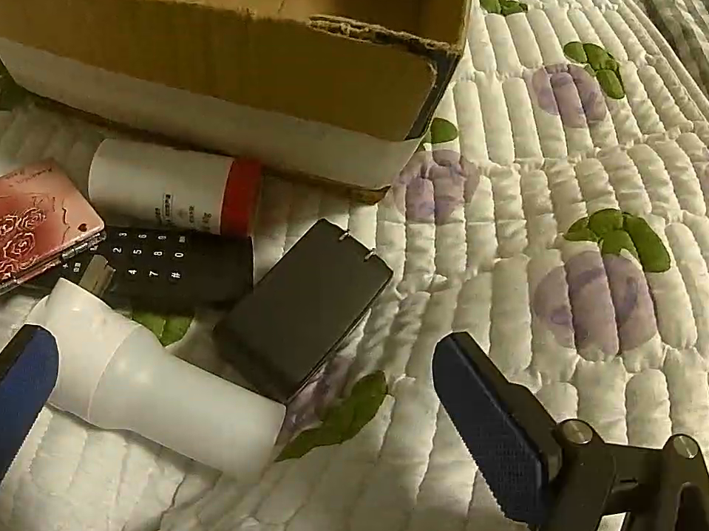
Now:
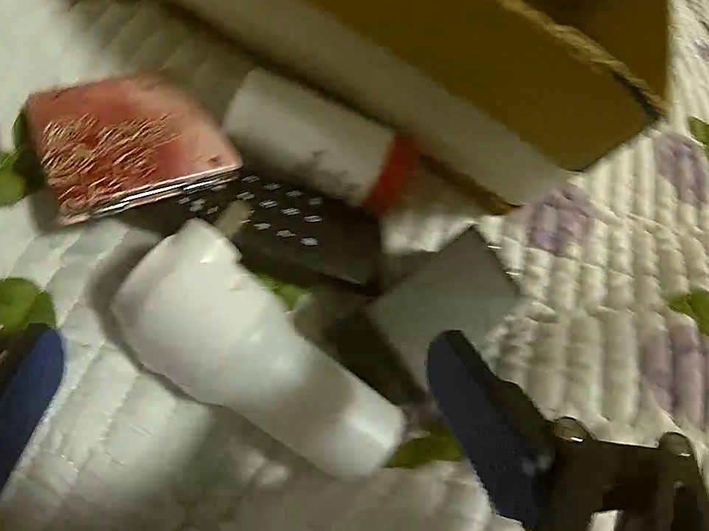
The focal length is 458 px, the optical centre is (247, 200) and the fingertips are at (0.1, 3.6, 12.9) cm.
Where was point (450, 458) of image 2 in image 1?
[328, 443]
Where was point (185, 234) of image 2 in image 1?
[54, 294]
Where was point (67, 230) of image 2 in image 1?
out of view
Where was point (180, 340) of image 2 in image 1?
[69, 381]
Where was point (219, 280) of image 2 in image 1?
[85, 323]
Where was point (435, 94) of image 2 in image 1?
[255, 116]
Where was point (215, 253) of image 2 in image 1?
[80, 304]
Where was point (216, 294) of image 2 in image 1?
[84, 338]
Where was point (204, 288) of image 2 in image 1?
[75, 335]
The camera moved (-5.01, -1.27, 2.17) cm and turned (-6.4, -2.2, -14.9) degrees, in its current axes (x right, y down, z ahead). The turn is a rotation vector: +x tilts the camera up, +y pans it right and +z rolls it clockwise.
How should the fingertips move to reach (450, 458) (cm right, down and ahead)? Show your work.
Match in image 1: (328, 443)
Lens distortion: too large to triangulate
Depth ≈ 11.7 cm
Right of the camera ≈ 6.4 cm
Down from the camera ≈ 8.1 cm
From the fingertips = (right, down, depth) - fingertips = (6.4, 8.1, 11.7) - (0.1, 3.6, 12.9) = (6.3, 4.5, -1.2) cm
Between the fingers? no
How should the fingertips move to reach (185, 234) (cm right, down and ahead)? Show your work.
Match in image 1: (54, 294)
Lens distortion: too large to triangulate
Depth ≈ 14.1 cm
Right of the camera = (x - centre x) · depth / focal length = (185 - 247) · 14.1 / 458 = -1.9 cm
Down from the camera = (y - centre y) · depth / focal length = (234 - 200) · 14.1 / 458 = 1.0 cm
From the fingertips = (right, down, depth) - fingertips = (-1.9, 1.0, 14.1) - (0.1, 3.6, 12.9) = (-2.0, -2.6, 1.2) cm
Between the fingers? no
